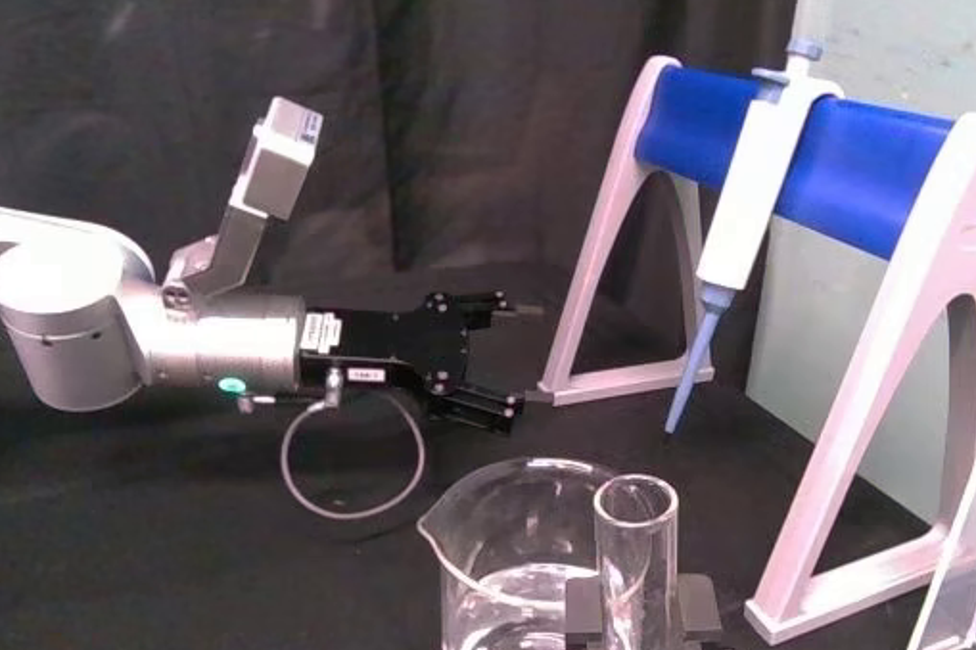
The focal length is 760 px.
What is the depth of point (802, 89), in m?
0.40
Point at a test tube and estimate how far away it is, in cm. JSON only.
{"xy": [635, 505], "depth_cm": 14.4}
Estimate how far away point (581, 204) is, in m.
0.96
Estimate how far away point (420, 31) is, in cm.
80.1
